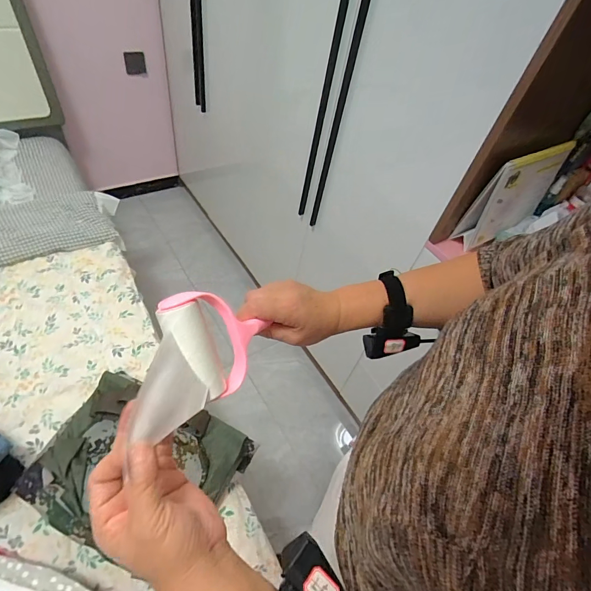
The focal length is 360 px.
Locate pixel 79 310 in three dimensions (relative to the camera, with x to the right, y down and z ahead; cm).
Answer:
(-59.3, 4.0, 99.7)

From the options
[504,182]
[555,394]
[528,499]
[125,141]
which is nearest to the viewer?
[528,499]

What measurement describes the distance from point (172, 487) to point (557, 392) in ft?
0.960

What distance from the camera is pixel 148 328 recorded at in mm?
985

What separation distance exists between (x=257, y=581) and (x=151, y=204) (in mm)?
2050

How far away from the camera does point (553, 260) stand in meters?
0.258

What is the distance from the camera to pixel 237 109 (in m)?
1.805

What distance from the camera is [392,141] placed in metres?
1.243

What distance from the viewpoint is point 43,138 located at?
1.476 m

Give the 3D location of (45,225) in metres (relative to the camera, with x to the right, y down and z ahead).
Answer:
(-0.761, -0.215, 1.104)

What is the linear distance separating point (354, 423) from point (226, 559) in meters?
1.232

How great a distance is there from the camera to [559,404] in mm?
189

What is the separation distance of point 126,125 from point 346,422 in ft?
5.992

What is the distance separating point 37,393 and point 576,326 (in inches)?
39.50

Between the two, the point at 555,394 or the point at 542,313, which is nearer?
the point at 555,394

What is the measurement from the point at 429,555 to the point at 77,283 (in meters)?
1.113

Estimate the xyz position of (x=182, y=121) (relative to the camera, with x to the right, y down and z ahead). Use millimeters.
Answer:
(-615, -950, 1968)

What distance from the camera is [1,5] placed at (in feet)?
3.969

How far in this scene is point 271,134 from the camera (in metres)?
2.045

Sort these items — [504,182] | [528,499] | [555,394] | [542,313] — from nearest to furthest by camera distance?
1. [528,499]
2. [555,394]
3. [542,313]
4. [504,182]

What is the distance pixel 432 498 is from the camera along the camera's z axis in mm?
211

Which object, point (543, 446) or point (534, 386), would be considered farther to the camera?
point (534, 386)

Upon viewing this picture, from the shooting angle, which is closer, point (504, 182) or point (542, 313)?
point (542, 313)
